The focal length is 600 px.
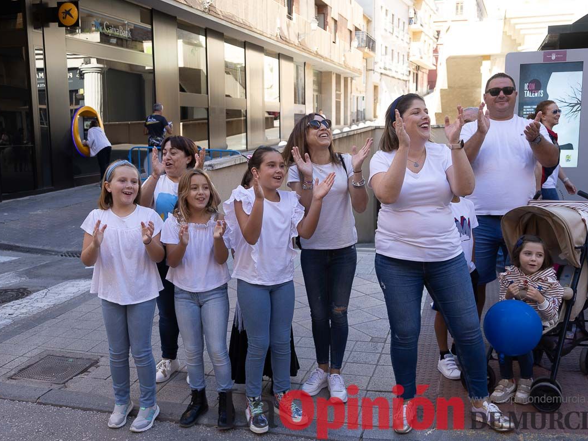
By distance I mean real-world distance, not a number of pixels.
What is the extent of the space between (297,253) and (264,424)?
506 centimetres

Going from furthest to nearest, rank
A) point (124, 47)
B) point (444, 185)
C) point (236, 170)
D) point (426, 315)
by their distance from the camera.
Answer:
point (124, 47)
point (236, 170)
point (426, 315)
point (444, 185)

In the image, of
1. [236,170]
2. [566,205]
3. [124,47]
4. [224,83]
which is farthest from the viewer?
[224,83]

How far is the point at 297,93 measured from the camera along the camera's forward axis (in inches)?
1225

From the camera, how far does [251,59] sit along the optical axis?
23.7 metres

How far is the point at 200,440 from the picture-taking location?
3.52m

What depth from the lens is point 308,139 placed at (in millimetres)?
3847

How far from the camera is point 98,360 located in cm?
472

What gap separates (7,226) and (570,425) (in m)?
8.90

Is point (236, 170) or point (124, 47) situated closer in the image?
point (236, 170)

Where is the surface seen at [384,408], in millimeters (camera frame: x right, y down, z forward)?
(579, 1203, 3857)

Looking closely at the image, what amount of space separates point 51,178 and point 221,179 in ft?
20.7

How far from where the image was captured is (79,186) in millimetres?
13801

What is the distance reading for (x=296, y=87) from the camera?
101ft

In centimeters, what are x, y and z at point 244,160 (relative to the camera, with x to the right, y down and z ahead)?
(-77, -94, 938)

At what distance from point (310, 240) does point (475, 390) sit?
133cm

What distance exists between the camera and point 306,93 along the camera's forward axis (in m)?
32.5

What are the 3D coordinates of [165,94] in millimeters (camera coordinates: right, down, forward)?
(-3598, -3528, 16701)

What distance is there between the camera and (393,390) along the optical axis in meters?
3.89

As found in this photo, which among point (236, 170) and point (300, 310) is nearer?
point (300, 310)

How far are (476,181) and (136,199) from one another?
2.36m

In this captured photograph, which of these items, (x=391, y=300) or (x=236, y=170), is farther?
(x=236, y=170)

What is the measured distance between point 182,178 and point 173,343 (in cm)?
133
